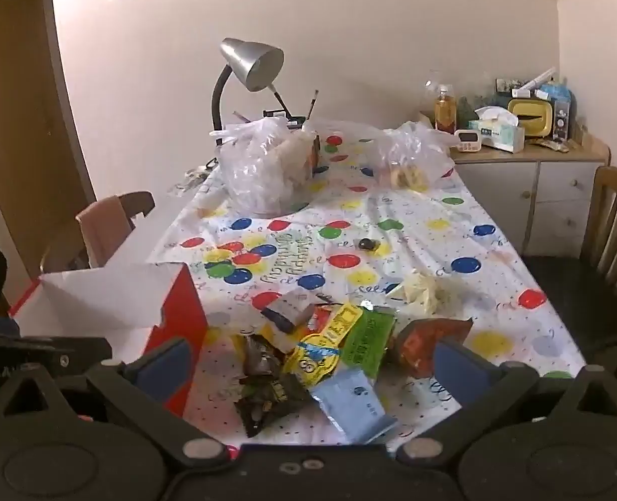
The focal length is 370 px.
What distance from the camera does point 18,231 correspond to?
68.79 inches

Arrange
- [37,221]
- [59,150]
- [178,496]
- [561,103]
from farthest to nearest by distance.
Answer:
[59,150] → [37,221] → [561,103] → [178,496]

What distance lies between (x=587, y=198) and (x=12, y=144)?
280.8 centimetres

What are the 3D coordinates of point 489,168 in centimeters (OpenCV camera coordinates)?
(47.0, -21.6, 87.5)

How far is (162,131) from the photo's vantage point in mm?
1140

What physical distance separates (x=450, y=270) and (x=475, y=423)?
0.49 metres

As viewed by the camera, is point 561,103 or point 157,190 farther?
point 157,190

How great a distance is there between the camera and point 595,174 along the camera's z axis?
0.84 meters

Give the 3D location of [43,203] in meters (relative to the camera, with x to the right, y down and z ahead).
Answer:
(-1.751, -0.317, 2.002)

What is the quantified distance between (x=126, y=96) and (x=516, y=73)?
1.31 m

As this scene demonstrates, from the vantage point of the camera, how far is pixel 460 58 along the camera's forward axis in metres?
1.00

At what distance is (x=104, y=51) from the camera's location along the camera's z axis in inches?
39.30

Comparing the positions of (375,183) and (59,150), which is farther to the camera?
(59,150)

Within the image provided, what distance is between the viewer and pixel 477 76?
102.8 cm

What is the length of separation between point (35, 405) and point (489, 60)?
1.31 metres

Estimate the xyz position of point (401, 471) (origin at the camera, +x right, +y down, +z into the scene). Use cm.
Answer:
(1.5, 3.5, 5.1)

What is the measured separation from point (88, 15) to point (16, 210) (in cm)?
140.3

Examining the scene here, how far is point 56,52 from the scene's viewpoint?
1.91m

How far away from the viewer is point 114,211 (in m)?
0.91

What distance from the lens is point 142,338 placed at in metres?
0.47

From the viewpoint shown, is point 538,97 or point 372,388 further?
point 538,97

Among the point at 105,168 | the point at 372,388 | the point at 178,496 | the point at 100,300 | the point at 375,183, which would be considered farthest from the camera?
the point at 105,168

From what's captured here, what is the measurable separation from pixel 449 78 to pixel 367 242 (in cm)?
77.0
